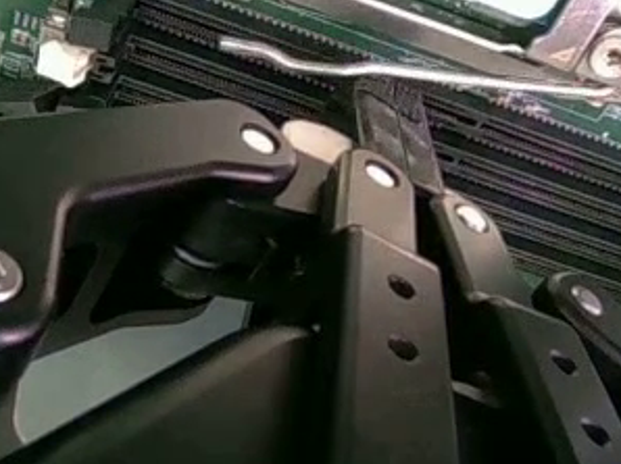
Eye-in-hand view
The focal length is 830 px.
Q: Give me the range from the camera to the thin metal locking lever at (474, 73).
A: about 0.158 metres
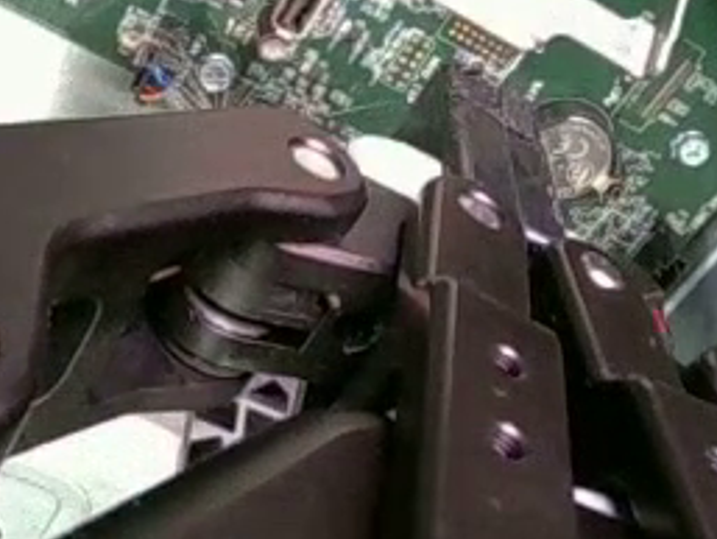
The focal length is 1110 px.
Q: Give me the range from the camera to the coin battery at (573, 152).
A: about 0.227 metres
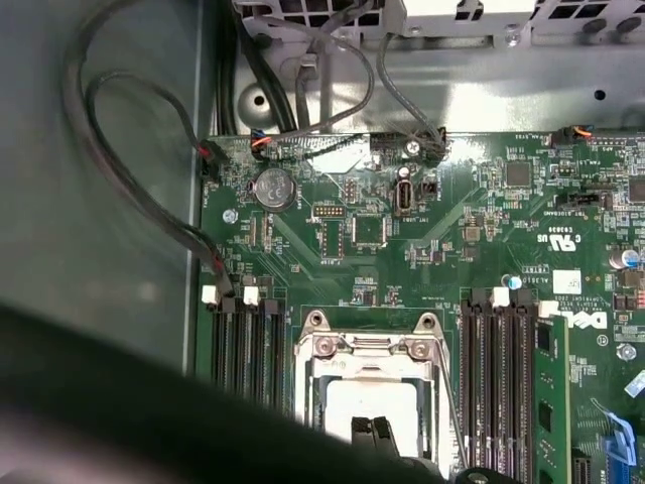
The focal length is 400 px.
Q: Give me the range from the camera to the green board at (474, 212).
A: about 0.199 metres
